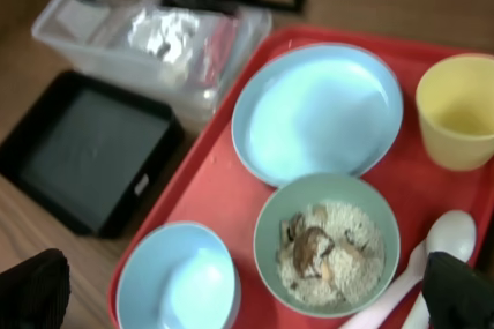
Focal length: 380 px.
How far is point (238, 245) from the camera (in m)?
0.38
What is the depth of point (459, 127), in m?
0.35
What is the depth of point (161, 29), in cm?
56.9
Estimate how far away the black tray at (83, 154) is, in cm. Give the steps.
True span ≈ 19.5 cm
Edge pixels: (45, 207), (135, 94)
Span in the image = sqrt((135 - 45)^2 + (207 - 94)^2) = 144 px
Depth = focal length * true span / span in the image = 380 * 19.5 / 144 = 51.5 cm
